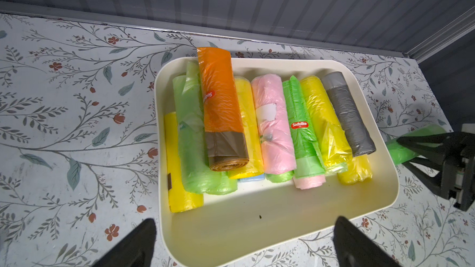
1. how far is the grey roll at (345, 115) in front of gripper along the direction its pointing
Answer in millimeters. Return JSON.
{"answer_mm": 213}
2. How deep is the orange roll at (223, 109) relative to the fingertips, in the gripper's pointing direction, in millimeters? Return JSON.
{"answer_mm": 127}
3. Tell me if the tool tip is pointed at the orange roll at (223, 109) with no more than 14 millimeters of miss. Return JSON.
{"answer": false}
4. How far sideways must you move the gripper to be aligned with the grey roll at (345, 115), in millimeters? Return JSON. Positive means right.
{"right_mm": 171}
